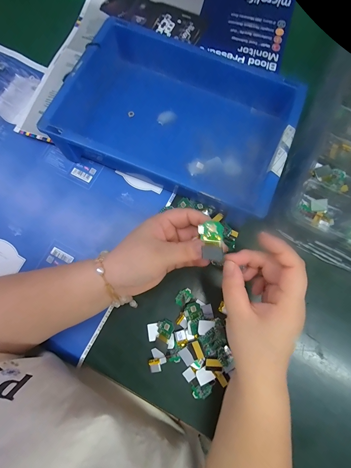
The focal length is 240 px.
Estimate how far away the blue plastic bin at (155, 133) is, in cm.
34.8
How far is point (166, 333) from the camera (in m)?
0.307
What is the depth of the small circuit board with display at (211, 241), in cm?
23.1
